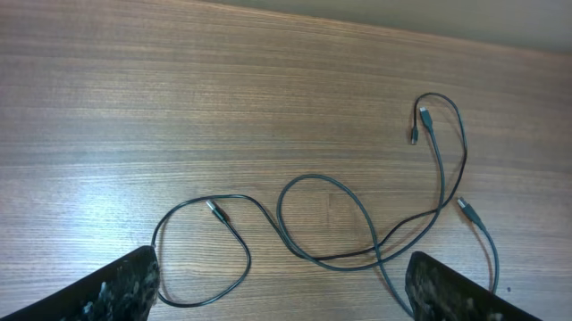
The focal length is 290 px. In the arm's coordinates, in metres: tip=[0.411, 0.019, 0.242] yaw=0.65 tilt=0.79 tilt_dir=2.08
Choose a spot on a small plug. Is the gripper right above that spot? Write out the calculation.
Small plug: pixel (219, 213)
Where the gripper would land: (254, 260)
Gap right in the image ≈ -0.043 m
Gap up in the image ≈ 0.051 m
Image right, in the arm's axes = (cos(yaw), sin(yaw)) = (cos(0.65), sin(0.65)) = (0.796, 0.605)
Image up, in the arm's axes = (-sin(yaw), cos(yaw)) = (-0.605, 0.796)
Move = gap right × image right + gap up × image up = -0.043 × (0.796, 0.605) + 0.051 × (-0.605, 0.796) = (-0.065, 0.015) m
Target = tip + move = (0.411, 0.019) + (-0.065, 0.015) = (0.346, 0.034) m
Distance to move = √((-0.065)² + 0.015²) = 0.067 m
Lined up (within 0.02 m)? 0.067 ≥ 0.02, so no
